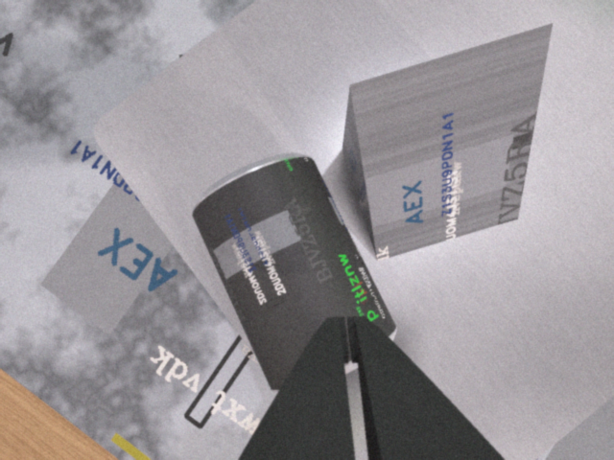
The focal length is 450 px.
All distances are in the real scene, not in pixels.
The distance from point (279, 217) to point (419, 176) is 8.1 cm.
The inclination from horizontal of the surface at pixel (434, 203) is 52 degrees.
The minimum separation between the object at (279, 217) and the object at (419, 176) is 1.5 cm.
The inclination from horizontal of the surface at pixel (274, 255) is 4 degrees.
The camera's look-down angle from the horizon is 83 degrees.
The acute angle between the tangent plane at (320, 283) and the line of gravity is 71 degrees.
